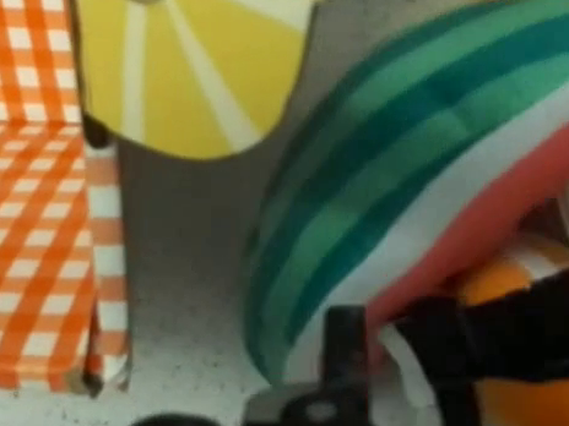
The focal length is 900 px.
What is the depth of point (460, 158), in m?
0.178
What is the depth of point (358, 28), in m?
0.231
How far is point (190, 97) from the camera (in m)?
0.129
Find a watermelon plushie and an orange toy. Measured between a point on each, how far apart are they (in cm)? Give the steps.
Watermelon plushie: pixel (489, 102), depth ~ 17.6 cm
Orange toy: pixel (559, 414), depth ~ 21.6 cm
Difference in the image plane ~ 7.3 cm
Depth difference = 21.6 - 17.6 = 4.0 cm
Total distance = sqrt(difference in the image plane**2 + depth difference**2) = sqrt(7.3**2 + 4.0**2) = 8.3 cm
